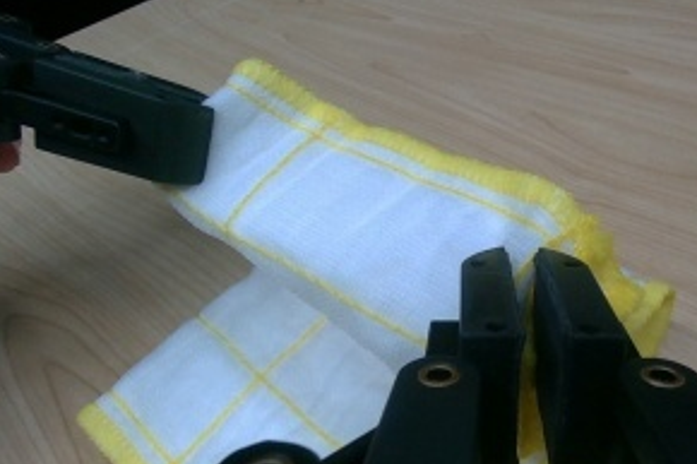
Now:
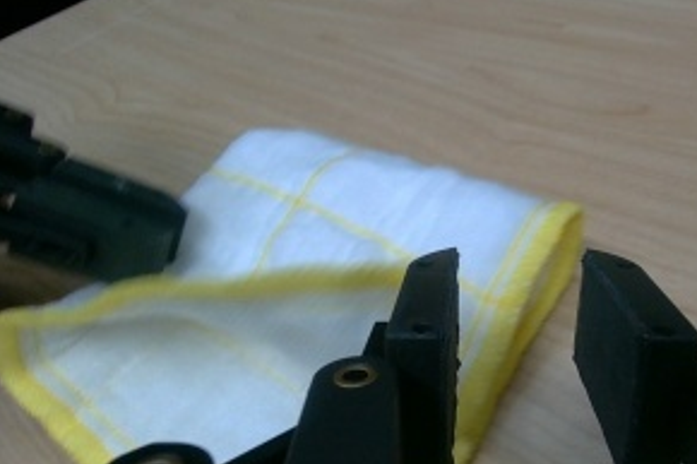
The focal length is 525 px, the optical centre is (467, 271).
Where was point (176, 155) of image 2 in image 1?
hidden
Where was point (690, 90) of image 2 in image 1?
out of view
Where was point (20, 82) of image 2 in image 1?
hidden
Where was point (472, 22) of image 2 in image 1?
[531, 61]
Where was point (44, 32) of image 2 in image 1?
[89, 38]
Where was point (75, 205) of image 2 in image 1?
moved
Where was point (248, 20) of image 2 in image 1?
[297, 41]
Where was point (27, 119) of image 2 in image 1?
moved
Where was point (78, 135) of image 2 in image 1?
hidden
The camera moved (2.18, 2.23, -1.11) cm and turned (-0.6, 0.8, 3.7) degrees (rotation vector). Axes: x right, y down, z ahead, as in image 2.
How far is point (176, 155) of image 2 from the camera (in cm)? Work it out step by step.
In image 1: hidden, so can't triangulate
Depth: about 26.4 cm
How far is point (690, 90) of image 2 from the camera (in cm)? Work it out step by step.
In image 1: out of view, so can't triangulate
Depth: about 23.8 cm
